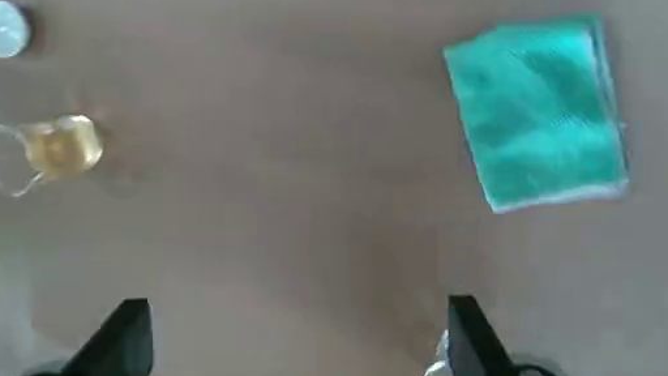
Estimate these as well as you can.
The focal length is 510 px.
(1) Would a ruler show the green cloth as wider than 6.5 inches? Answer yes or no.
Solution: no
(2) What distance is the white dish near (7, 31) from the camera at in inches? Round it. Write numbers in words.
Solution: twenty-four inches
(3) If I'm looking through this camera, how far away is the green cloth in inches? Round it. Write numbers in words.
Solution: fifteen inches
